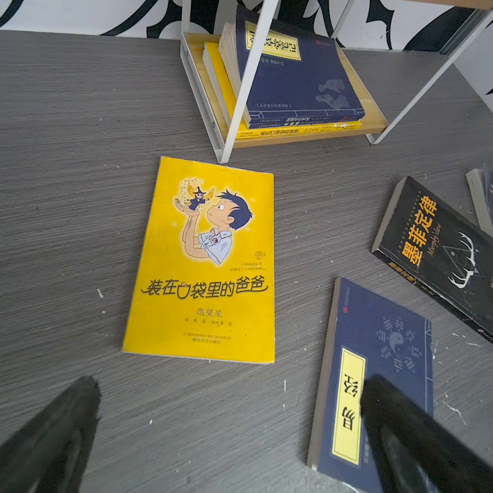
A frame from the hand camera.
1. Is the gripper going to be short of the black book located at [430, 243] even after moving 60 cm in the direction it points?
Nope.
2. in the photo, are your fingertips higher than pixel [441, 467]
Yep.
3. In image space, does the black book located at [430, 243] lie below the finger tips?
Nope.
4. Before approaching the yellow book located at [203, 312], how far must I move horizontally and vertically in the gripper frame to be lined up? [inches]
You'd move 0.9 in left and 4.0 in down.
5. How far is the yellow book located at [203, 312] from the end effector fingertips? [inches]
roughly 7.4 in
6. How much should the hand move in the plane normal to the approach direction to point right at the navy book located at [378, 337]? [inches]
The gripper should go 6.9 in right and 6.1 in down.
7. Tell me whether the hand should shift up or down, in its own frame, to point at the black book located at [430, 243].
Move the gripper down.
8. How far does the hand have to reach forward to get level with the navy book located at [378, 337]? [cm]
That'd be 17.3 cm.
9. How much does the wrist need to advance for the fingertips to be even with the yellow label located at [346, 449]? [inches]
About 3.4 in along the axis.
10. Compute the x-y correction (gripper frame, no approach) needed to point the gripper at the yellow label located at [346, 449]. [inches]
You'd move 4.4 in right and 7.8 in down.
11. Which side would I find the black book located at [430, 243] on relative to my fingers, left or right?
Easy: right.
